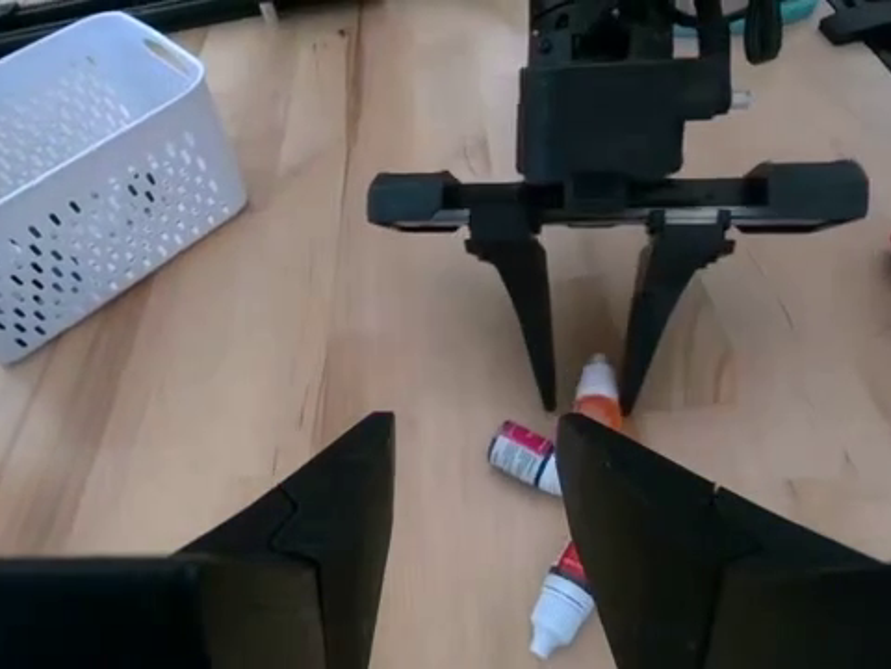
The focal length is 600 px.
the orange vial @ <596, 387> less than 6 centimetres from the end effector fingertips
no
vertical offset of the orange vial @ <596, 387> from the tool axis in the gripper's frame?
4.7 centimetres down
